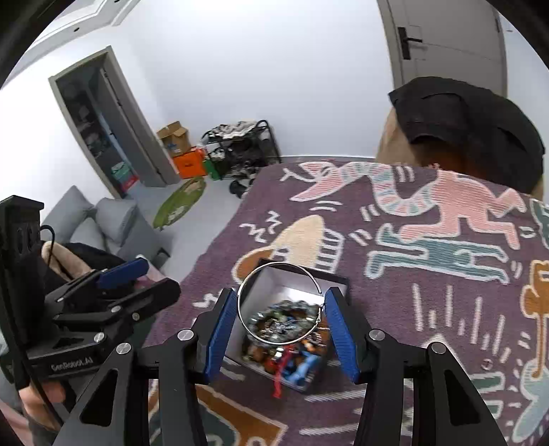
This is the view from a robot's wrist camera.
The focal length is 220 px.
The surface at (389, 298) has a depth from the camera of 22.0 cm.
As the crow flies, the surface at (273, 230) to the surface at (228, 156) is 171.3 cm.
Of the surface at (273, 230) and the surface at (228, 156), the one sitting further away is the surface at (228, 156).
